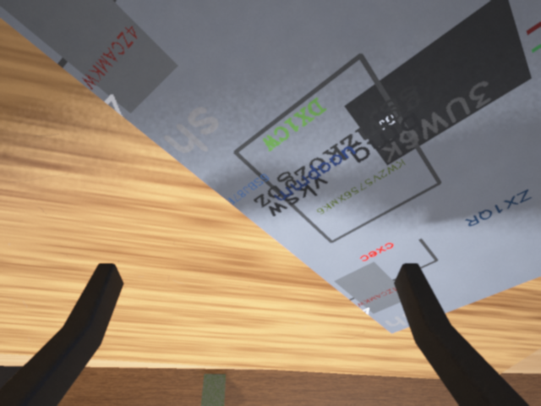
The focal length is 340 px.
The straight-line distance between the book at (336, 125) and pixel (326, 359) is 21.5 cm.
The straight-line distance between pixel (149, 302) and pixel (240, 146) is 13.6 cm.
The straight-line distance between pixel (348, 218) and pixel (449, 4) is 7.3 cm.
